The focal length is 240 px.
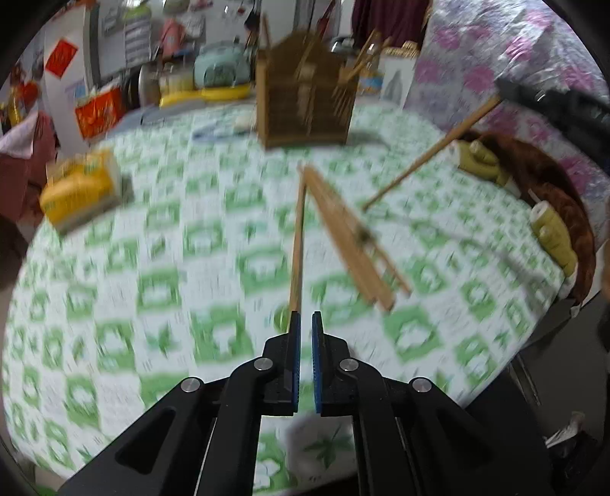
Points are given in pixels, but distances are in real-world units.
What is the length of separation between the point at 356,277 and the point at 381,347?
0.062 meters

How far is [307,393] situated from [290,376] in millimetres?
78

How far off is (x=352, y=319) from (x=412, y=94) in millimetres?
899

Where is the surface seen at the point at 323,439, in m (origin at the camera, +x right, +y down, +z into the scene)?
(0.011, 0.111, 0.114)

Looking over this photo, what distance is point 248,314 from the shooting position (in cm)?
16.6

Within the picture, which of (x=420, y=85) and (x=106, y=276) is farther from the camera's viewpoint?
(x=420, y=85)

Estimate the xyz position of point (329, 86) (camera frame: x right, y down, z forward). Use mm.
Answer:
(33, -252, 272)

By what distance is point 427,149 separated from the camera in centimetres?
41.2

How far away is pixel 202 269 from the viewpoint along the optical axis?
0.608 ft

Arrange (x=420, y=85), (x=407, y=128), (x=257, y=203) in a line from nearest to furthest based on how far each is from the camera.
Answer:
(x=257, y=203), (x=407, y=128), (x=420, y=85)

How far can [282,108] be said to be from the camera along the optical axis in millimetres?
281

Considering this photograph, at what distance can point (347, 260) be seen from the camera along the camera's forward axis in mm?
205

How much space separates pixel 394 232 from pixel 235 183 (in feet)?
0.624

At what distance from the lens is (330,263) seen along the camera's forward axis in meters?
0.203

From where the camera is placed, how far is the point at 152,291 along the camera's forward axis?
0.165 meters

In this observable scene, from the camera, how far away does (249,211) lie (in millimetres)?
235

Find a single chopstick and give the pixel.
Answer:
(431, 151)

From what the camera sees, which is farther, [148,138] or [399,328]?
[148,138]
